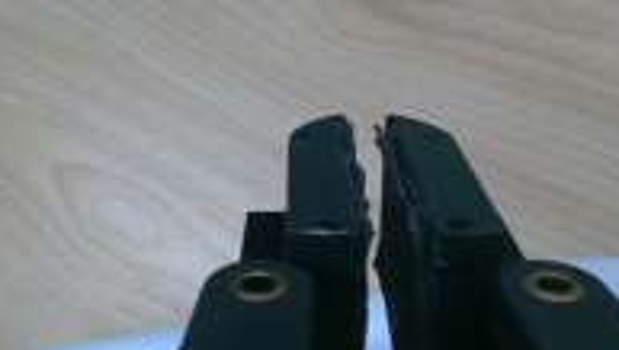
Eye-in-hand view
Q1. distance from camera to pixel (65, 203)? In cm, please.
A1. ~21.0 cm.

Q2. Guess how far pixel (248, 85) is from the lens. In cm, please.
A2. ~22.7 cm.

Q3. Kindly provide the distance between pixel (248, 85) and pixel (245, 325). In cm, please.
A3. ~17.0 cm.

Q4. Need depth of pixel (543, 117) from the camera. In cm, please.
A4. ~20.7 cm.

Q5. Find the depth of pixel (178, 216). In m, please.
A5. ~0.203 m.

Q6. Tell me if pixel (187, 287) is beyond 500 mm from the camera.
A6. No.

